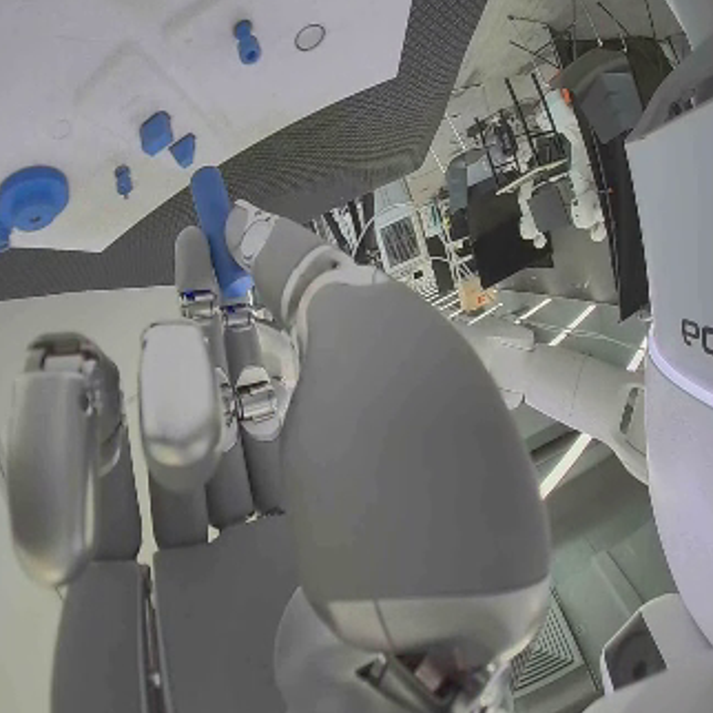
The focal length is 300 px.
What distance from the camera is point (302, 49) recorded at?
164 millimetres

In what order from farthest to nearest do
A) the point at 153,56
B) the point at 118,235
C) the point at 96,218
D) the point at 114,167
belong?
the point at 118,235
the point at 96,218
the point at 114,167
the point at 153,56

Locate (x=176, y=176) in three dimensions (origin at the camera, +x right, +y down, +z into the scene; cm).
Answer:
(-17.2, -14.2, 23.3)

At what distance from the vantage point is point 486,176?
2.165 m

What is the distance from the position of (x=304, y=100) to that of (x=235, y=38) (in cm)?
10.1

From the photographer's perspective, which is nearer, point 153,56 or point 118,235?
point 153,56

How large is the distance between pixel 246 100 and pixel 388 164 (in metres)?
0.360

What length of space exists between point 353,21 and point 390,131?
0.230m

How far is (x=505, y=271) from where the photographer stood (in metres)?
2.655

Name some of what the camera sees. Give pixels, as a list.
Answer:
- blue peg (218,233)

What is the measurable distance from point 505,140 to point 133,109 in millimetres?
2618

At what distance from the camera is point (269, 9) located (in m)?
0.120

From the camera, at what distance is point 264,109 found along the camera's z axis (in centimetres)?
21.0

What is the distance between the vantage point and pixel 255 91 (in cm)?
18.4

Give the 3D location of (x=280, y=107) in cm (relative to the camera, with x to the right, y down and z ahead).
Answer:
(-6.1, -17.3, 21.6)

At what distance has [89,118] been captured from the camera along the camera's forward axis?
11.4 centimetres

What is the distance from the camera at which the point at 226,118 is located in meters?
0.196

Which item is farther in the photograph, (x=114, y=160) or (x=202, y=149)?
(x=202, y=149)
